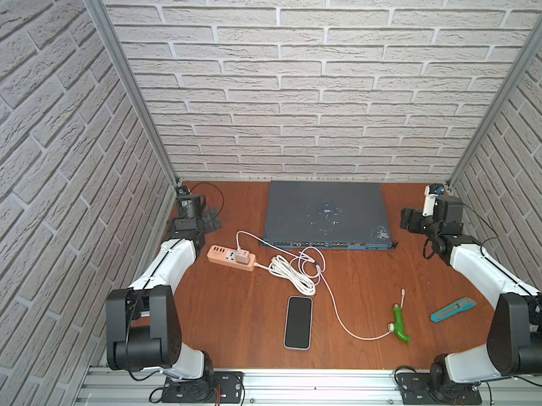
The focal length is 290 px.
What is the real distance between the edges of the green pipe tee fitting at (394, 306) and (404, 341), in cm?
9.6
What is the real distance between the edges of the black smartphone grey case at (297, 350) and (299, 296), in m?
0.150
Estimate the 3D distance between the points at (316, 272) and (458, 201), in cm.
47.6
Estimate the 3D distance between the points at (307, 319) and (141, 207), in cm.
68.7
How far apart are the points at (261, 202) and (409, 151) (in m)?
0.618
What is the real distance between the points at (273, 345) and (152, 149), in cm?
82.4
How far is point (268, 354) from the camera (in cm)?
81.2
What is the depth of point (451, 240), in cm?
65.1
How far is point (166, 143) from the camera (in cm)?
112.7
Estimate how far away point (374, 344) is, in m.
0.829
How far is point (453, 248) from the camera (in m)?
0.634
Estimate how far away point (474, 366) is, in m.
0.567
